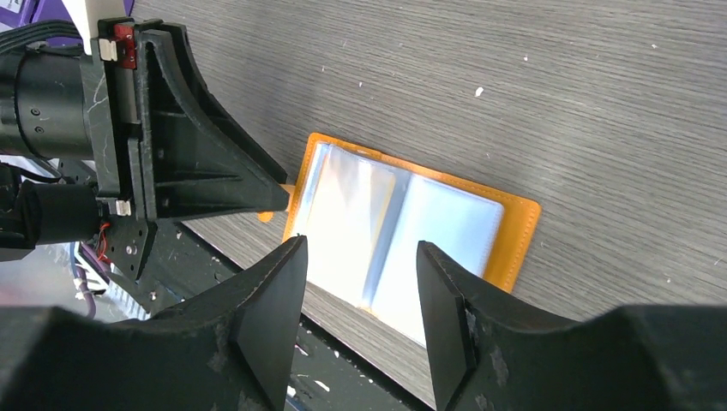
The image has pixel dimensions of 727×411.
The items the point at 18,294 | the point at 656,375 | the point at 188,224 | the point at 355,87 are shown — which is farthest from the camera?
the point at 18,294

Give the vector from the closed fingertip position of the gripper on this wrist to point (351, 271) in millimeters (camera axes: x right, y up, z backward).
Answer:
(-7, -26, -95)

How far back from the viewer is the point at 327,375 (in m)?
0.273

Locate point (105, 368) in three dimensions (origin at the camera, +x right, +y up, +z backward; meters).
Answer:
(-0.029, -0.018, -0.041)

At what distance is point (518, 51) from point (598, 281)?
13.0 centimetres

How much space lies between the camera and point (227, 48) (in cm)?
31.5

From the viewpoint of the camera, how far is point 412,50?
0.767 ft

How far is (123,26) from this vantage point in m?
0.173

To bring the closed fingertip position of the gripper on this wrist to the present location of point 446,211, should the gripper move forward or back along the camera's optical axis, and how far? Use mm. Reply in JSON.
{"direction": "forward", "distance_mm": 66}

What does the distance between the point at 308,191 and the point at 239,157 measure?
60mm

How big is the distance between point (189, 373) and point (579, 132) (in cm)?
20.3

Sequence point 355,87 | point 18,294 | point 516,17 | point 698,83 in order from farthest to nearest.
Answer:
point 18,294 → point 355,87 → point 516,17 → point 698,83

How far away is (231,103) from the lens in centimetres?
31.4

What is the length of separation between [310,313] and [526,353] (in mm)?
247

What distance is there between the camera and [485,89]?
0.213 meters

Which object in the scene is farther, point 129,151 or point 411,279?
point 411,279

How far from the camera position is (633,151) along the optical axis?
17.9 centimetres

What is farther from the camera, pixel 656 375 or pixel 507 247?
pixel 507 247

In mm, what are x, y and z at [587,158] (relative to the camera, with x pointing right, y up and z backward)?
(114, 25, -189)

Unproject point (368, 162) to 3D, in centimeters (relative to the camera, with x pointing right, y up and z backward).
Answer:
(0.2, 2.7, -22.3)

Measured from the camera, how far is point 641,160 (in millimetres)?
178

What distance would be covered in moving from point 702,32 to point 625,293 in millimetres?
125

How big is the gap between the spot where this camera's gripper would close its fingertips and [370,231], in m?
0.084

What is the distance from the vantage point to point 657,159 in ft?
0.574

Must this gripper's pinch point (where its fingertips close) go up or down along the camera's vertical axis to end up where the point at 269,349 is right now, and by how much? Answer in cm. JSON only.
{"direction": "down", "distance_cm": 2.0}

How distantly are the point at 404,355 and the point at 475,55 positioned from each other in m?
0.192

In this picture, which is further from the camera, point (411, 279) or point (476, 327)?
point (411, 279)
